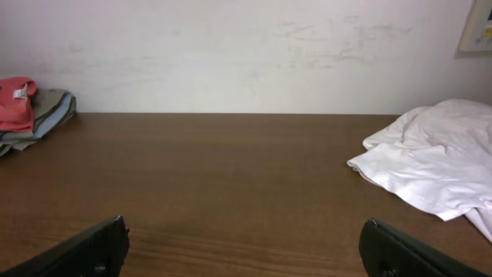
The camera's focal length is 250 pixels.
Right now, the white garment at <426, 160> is 16.8 inches from the gripper tips.
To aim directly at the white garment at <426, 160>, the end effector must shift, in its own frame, down.
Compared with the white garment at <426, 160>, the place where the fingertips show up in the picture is lower.
